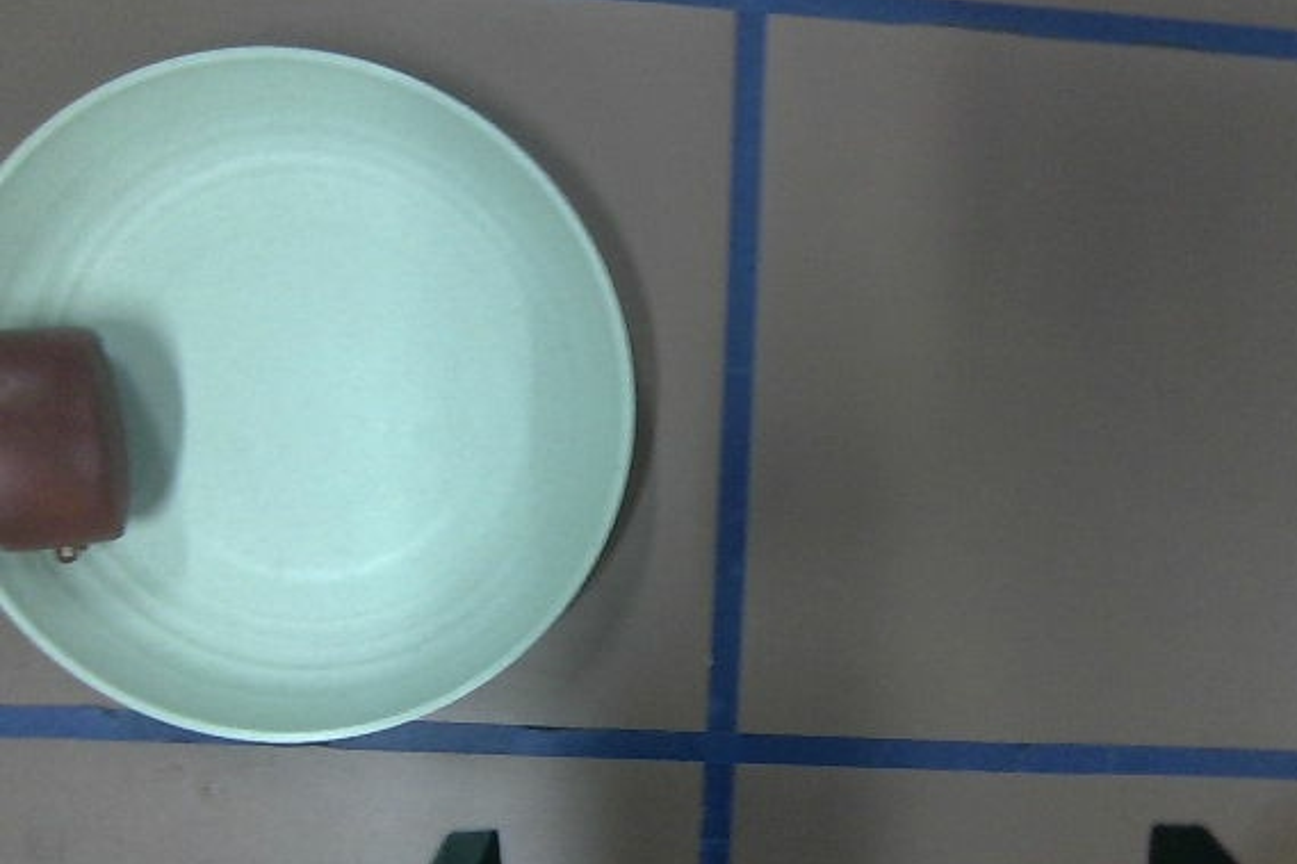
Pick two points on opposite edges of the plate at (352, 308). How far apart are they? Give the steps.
Actual span ≈ 20.2 cm
Edges: (316, 53), (316, 739)
Span in pixels = 739 − 53 = 686 px
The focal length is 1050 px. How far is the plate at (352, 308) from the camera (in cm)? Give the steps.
Distance from the camera = focal length × actual span ÷ span in pixels = 1050 × 20.2 ÷ 686 = 30.9 cm
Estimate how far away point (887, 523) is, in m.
0.34
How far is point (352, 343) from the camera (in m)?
0.33
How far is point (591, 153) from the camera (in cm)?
33.1
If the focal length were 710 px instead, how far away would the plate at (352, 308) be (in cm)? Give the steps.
Distance from the camera = focal length × actual span ÷ span in pixels = 710 × 20.2 ÷ 686 = 20.9 cm
